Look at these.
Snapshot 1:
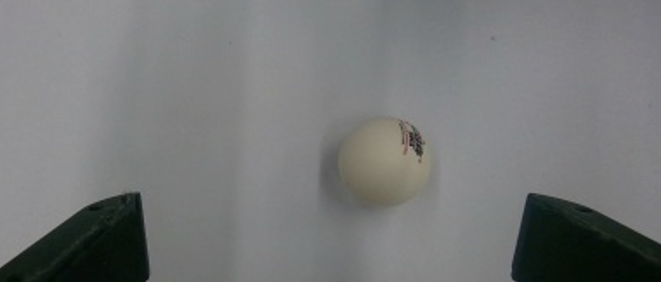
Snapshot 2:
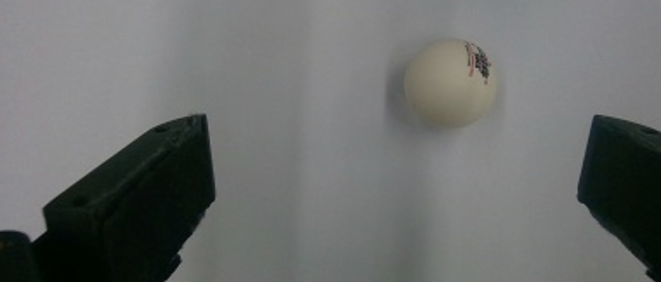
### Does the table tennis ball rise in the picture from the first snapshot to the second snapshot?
yes

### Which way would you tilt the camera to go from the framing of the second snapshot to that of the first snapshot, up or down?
up

